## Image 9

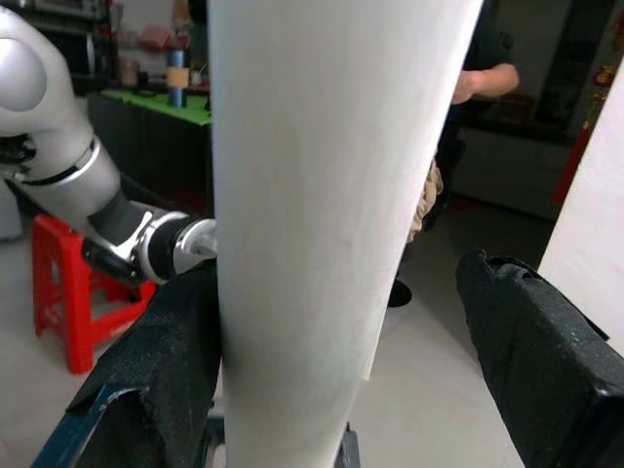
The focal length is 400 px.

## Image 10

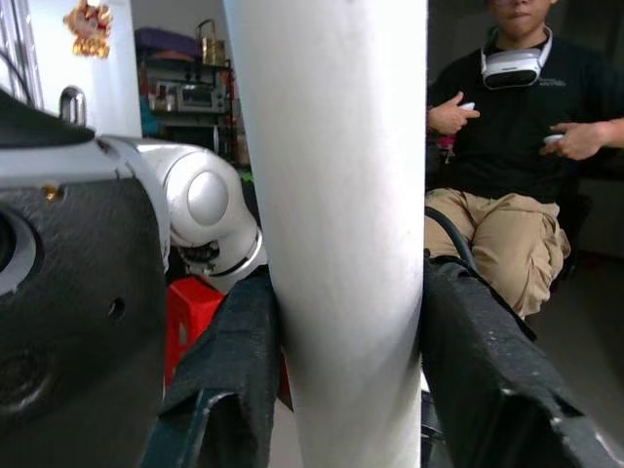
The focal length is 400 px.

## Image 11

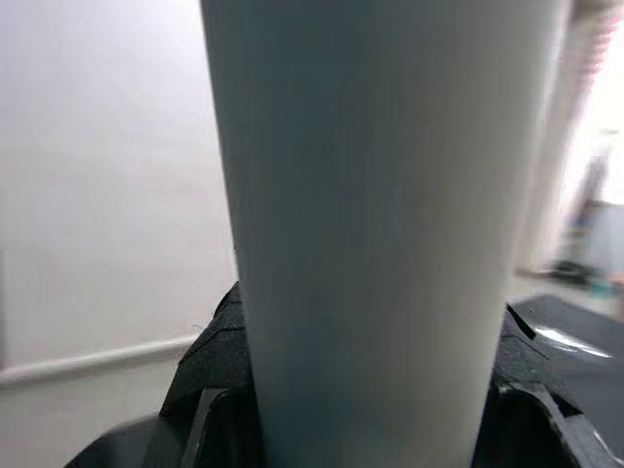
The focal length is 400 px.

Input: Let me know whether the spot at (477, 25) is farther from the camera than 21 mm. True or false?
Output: true
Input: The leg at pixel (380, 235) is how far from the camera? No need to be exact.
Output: ~57 mm
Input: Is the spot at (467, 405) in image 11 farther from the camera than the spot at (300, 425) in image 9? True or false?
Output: false
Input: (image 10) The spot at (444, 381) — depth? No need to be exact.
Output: ~77 mm
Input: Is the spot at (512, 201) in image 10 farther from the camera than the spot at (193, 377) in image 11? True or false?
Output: true
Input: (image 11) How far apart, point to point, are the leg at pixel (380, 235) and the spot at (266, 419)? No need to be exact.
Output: ~34 mm
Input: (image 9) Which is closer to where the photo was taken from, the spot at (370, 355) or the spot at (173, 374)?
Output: the spot at (173, 374)
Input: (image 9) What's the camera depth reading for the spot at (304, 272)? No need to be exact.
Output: ~62 mm
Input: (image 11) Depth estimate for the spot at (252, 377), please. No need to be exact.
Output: ~62 mm
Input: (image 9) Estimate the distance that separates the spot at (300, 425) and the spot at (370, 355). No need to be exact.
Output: ~22 mm
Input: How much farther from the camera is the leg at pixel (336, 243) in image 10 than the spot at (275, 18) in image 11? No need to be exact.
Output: 20 mm
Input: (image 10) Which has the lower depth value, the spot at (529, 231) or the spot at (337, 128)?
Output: the spot at (337, 128)
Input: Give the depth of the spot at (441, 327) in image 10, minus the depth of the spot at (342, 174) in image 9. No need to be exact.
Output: 25 mm
